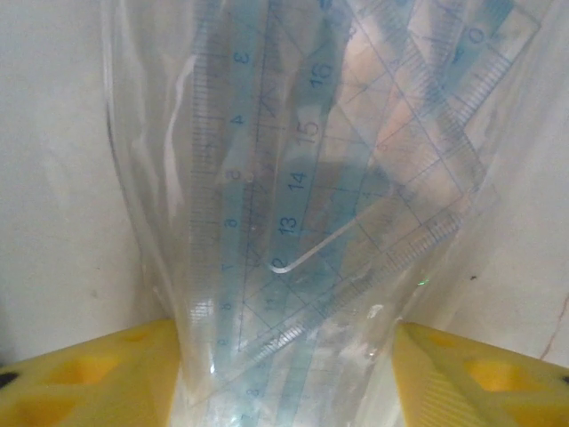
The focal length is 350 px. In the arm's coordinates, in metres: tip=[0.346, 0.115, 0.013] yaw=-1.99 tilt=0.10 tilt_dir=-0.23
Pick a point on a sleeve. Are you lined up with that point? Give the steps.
Sleeve: pixel (302, 178)
Spot straight below the gripper: (287, 338)
Offset right in the picture ~ 0.004 m
Offset up in the picture ~ 0.045 m
Picture right, in the arm's axes = (cos(yaw), sin(yaw)) = (cos(-1.99), sin(-1.99)) = (-0.407, -0.913)
Picture up, in the arm's axes = (-sin(yaw), cos(yaw)) = (0.913, -0.407)
Move = offset right * picture right + offset up * picture up = 0.004 * (-0.407, -0.913) + 0.045 * (0.913, -0.407) = (0.039, -0.022) m
Target = tip + move = (0.346, 0.115) + (0.039, -0.022) = (0.385, 0.093) m
Length of the move = sqrt(0.039**2 + (-0.022)**2) = 0.045 m
Lined up (within 0.02 m)? 0.045 >= 0.02, so no
